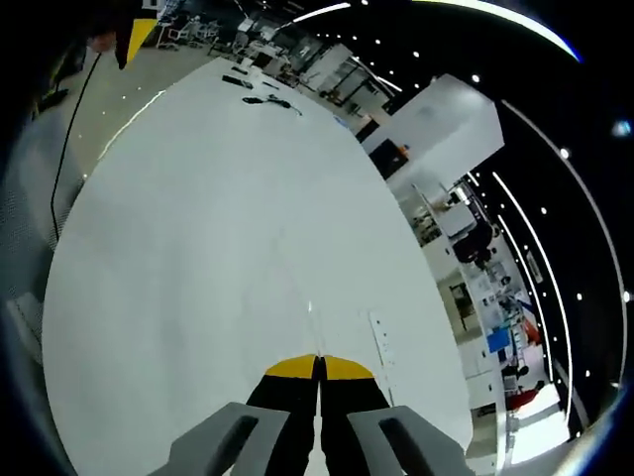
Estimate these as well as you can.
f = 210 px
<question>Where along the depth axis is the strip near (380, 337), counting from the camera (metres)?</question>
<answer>around 0.42 meters</answer>
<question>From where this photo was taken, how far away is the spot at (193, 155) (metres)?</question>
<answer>around 0.33 meters</answer>
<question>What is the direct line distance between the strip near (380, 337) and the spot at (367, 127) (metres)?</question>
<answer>around 3.61 meters</answer>
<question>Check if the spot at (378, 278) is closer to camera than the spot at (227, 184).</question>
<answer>no</answer>
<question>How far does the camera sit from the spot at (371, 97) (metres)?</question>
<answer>around 5.12 meters</answer>
